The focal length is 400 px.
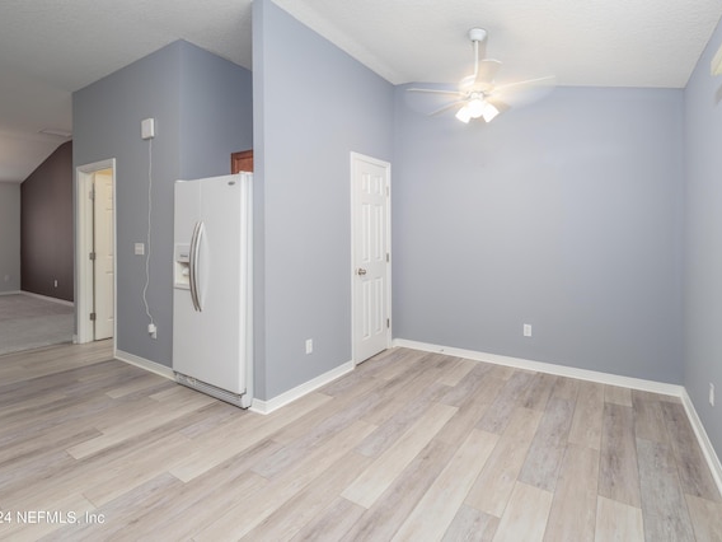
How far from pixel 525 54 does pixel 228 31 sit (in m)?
2.45

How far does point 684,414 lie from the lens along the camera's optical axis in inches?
113

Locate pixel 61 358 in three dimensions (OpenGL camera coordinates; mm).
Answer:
(-3166, -924, -4303)

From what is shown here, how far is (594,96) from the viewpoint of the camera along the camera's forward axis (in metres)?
3.50

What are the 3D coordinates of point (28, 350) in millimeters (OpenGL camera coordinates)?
(-3744, -898, -4594)

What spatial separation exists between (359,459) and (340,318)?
1.59 meters

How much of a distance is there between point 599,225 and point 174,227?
377 cm

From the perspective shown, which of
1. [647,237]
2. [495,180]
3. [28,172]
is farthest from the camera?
[28,172]

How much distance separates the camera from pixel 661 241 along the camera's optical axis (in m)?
3.27

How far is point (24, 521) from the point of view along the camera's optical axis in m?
1.87

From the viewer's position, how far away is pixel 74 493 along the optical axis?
206 cm

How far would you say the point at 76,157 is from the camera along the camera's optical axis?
15.6ft

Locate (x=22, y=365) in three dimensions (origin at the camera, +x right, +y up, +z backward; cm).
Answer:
(-337, -94, -406)

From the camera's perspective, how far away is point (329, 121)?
140 inches

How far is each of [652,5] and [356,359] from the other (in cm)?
346

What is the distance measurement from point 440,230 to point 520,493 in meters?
2.84

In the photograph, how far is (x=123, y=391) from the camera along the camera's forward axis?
133 inches

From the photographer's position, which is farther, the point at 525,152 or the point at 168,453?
the point at 525,152

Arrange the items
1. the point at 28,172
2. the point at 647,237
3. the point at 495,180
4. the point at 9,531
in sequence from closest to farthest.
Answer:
1. the point at 9,531
2. the point at 647,237
3. the point at 495,180
4. the point at 28,172

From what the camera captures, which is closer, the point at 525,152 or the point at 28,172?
the point at 525,152

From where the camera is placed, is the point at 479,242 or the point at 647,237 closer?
the point at 647,237

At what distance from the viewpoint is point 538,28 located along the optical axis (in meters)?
2.73

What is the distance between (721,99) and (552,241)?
172 centimetres
